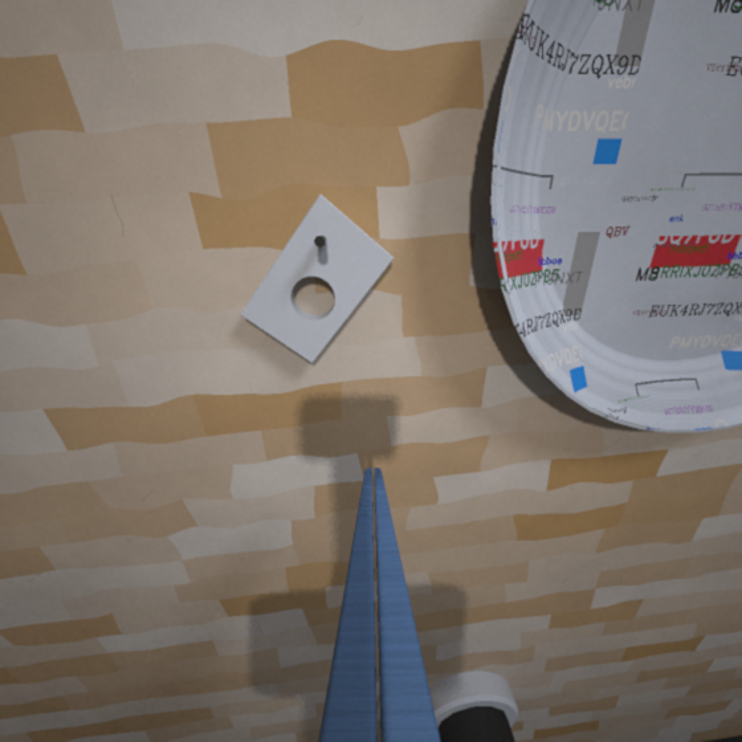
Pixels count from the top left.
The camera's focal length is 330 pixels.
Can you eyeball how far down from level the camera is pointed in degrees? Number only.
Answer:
67
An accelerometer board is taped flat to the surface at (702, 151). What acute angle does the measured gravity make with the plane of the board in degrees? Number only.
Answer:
90
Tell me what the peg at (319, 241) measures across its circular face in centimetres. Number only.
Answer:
0.4
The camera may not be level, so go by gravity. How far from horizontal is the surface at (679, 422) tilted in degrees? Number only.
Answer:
45
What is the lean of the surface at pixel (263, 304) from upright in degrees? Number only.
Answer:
90
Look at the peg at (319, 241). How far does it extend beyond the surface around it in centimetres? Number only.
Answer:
1.7
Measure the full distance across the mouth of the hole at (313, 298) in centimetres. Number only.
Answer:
2.0
